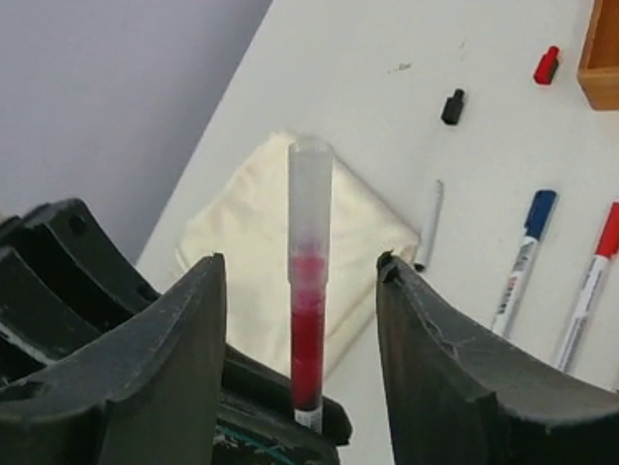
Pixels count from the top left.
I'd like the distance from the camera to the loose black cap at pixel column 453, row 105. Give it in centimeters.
57.3 cm
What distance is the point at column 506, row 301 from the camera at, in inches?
18.5 in
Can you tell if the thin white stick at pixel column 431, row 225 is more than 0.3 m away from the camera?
yes
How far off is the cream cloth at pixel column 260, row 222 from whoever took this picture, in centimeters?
64.9 cm
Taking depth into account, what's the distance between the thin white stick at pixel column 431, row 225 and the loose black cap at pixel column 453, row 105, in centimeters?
11.7 cm
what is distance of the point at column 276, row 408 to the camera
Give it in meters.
0.205 m
